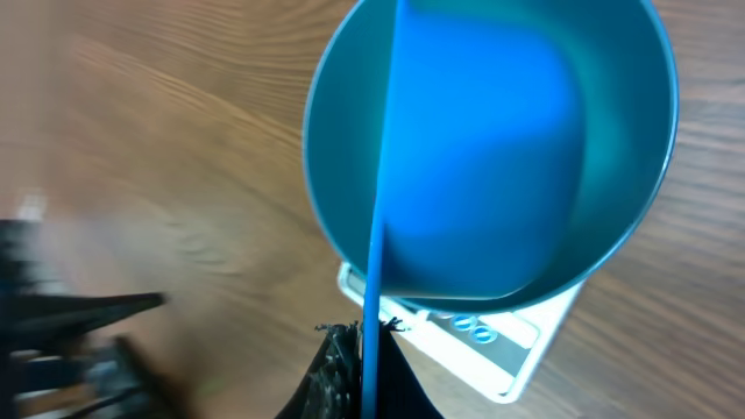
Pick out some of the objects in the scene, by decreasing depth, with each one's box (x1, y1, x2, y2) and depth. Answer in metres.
- white kitchen scale: [338, 263, 584, 404], 0.236 m
- teal bowl: [304, 0, 679, 313], 0.143 m

